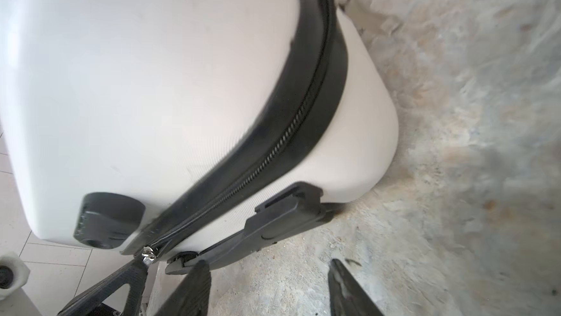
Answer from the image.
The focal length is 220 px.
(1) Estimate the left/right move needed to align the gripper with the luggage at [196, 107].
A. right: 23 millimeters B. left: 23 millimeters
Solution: B.
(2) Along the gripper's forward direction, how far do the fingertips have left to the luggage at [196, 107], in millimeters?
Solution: 14 millimeters
